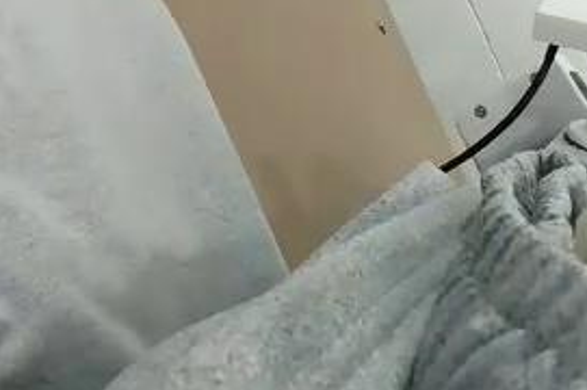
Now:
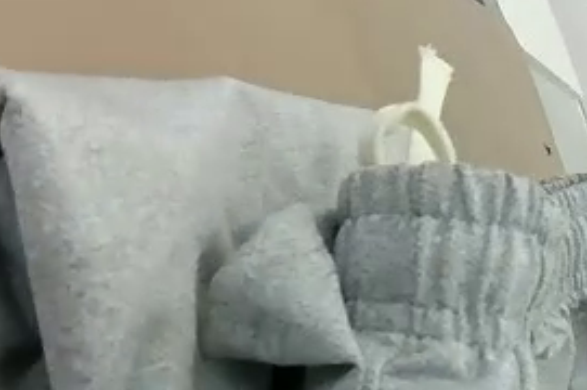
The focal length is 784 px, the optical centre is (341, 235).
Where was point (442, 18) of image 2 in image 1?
out of view
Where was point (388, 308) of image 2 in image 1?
moved
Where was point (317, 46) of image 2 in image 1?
out of view
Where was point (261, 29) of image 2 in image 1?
out of view
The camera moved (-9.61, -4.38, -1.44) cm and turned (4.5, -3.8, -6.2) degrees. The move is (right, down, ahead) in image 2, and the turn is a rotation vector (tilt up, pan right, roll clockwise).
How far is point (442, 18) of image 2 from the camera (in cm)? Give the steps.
Match in image 1: out of view, so can't triangulate
Depth: about 51.3 cm
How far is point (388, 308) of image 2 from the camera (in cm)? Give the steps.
Match in image 1: it moved, so can't triangulate
Depth: about 16.1 cm
